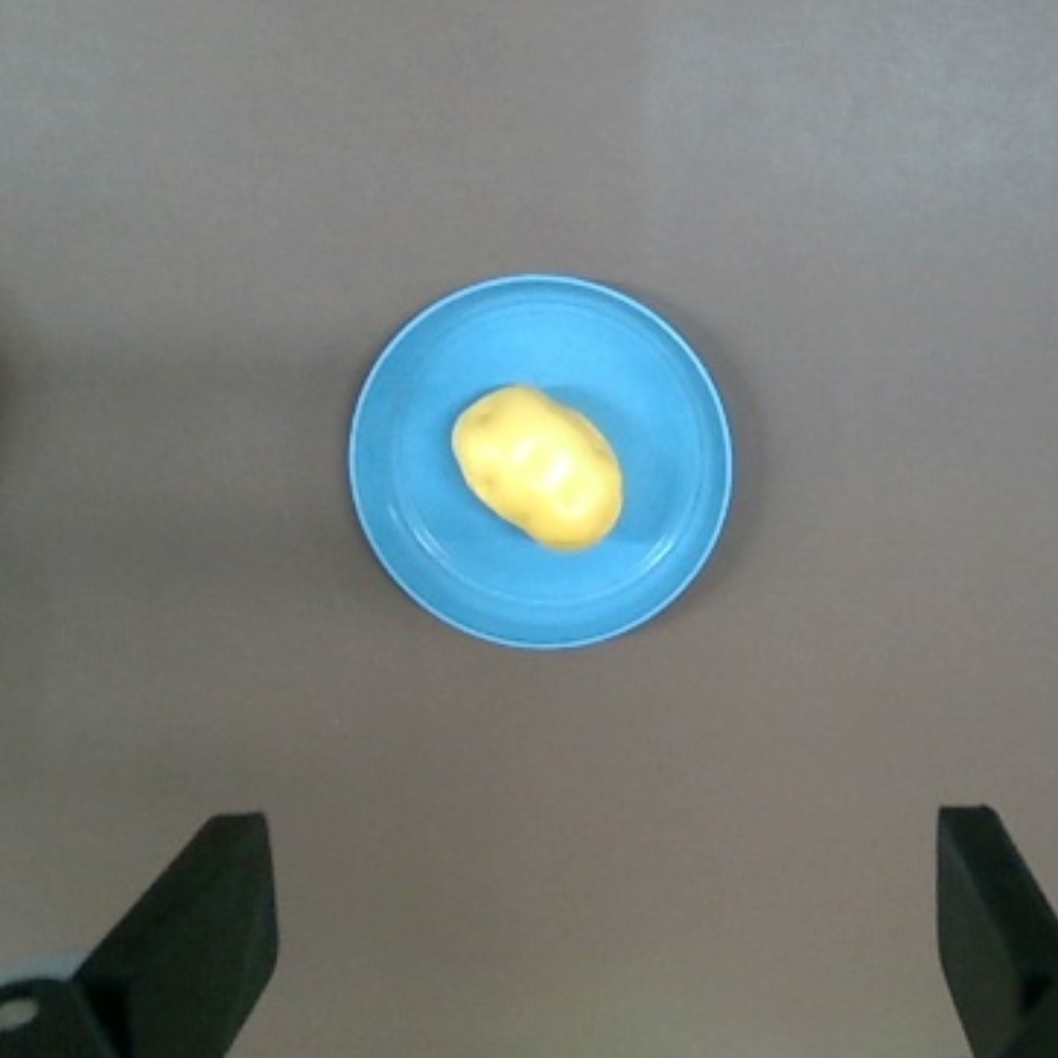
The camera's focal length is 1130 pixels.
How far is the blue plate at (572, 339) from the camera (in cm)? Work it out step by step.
Actual span ≈ 19.5 cm
Edge pixels: (351, 461), (730, 461)
Span in the image = 730 - 351 = 379 px
Distance from the camera = focal length * actual span / span in the image = 1130 * 19.5 / 379 = 58.1 cm
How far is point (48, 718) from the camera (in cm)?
63.0
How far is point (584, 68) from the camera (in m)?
0.56
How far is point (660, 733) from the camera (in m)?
0.63
